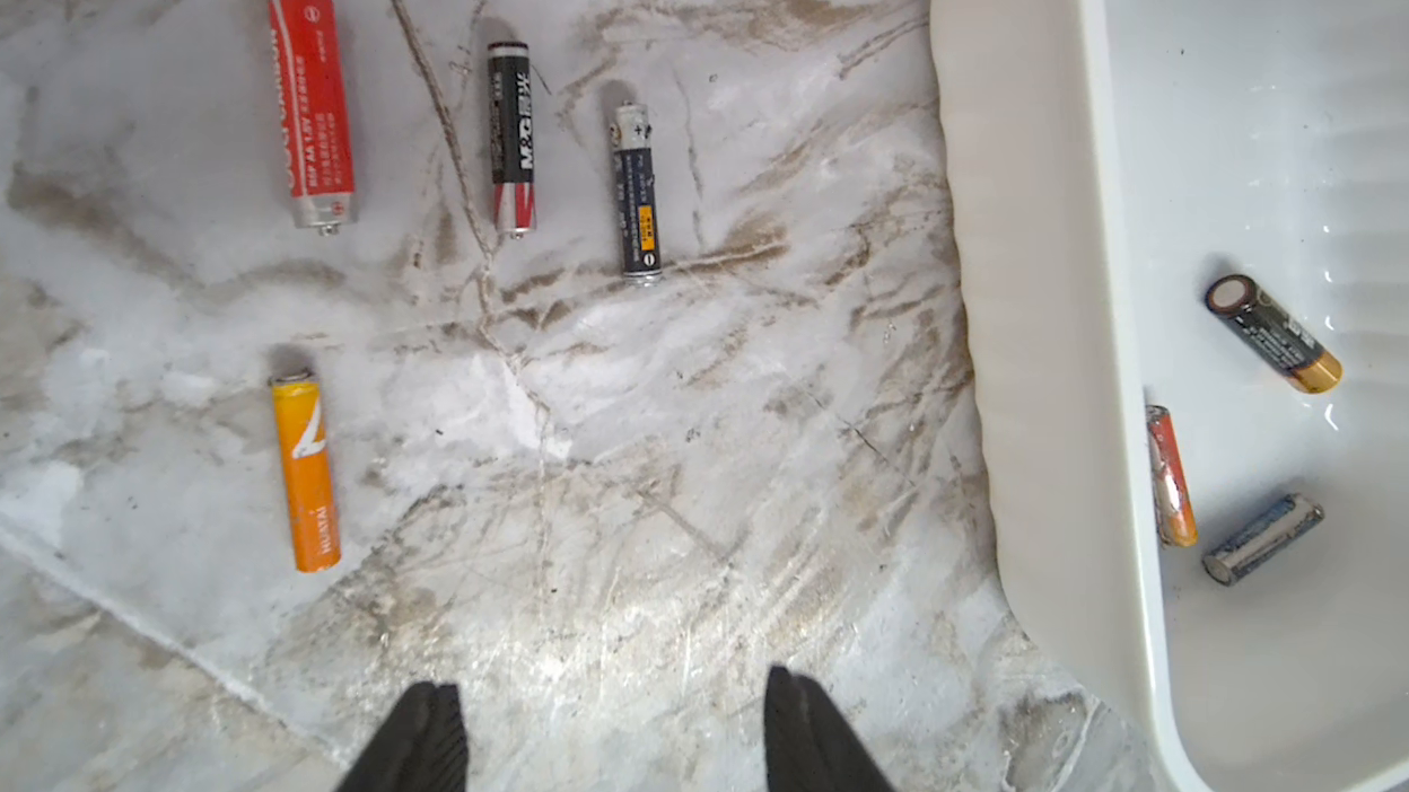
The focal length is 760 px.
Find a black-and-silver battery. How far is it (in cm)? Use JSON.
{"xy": [627, 125], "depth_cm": 18.9}
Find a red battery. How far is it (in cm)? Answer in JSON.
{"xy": [304, 22], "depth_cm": 16.4}
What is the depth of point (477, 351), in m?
0.191
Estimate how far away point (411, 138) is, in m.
0.183
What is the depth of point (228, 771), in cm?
18.4
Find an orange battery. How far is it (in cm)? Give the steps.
Pixel: (296, 393)
Endpoints: (293, 375), (319, 570)
Span in the image = √((319 - 293)² + (570 - 375)²) = 197 px
Actual span ≈ 4.3 cm
Distance = focal length × actual span / span in the image = 760 × 4.3 / 197 = 16.6 cm
